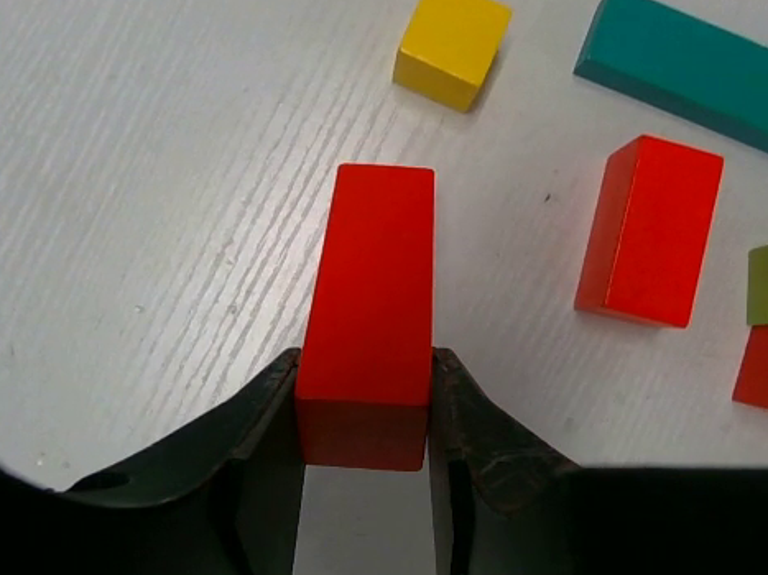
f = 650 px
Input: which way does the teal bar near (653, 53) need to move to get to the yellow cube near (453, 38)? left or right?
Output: Left.
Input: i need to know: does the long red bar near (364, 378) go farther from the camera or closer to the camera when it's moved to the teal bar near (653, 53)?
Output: Farther.
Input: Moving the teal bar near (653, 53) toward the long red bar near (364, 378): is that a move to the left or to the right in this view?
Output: Left.
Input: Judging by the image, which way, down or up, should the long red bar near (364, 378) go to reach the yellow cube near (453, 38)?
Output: Up.
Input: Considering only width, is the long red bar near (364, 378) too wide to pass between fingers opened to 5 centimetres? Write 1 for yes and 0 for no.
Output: 0
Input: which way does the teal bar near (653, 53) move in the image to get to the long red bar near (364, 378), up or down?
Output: Down.
